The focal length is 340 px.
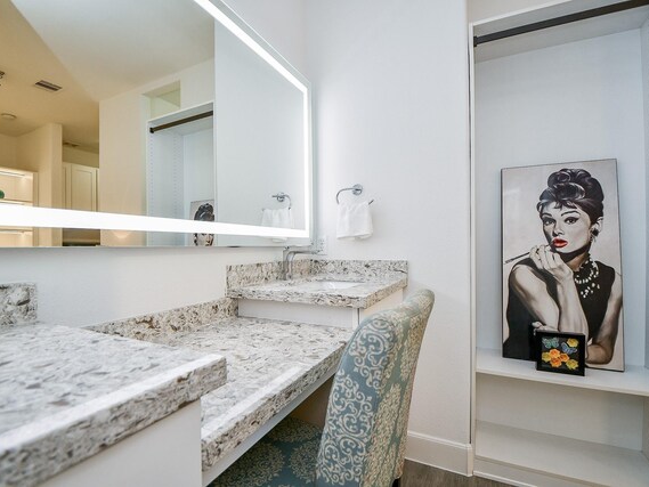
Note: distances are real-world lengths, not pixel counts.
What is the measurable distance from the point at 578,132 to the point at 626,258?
73cm

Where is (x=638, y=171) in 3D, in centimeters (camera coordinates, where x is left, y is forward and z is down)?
(-164, 184, -38)

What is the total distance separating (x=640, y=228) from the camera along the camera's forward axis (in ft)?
6.03

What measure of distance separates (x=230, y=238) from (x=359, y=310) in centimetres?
66

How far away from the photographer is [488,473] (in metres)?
1.72

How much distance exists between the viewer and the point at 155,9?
1.15 metres

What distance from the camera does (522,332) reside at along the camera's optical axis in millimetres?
1942

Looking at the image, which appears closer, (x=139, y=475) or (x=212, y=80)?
(x=139, y=475)

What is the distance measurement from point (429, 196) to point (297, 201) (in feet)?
2.56

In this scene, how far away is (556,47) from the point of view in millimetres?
1999

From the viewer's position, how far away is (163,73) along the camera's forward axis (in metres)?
1.18

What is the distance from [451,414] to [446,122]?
5.11 feet

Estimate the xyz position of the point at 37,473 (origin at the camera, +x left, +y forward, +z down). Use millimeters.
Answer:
(253, 285, 203)

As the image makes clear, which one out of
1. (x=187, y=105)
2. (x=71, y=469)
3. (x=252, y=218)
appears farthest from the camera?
(x=252, y=218)

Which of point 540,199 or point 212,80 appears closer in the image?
point 212,80

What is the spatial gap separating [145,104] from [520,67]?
209 centimetres

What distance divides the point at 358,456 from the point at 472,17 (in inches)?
93.2

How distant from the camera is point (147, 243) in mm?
1102

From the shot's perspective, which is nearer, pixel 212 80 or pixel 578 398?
pixel 212 80

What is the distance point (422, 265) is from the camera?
1915 mm

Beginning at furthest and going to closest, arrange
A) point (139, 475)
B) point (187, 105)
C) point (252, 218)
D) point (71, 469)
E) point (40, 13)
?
point (252, 218) > point (187, 105) > point (40, 13) > point (139, 475) > point (71, 469)

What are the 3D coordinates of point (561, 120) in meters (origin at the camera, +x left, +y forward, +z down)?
(-1.35, 1.99, -0.70)

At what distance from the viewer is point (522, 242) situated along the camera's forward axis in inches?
77.6
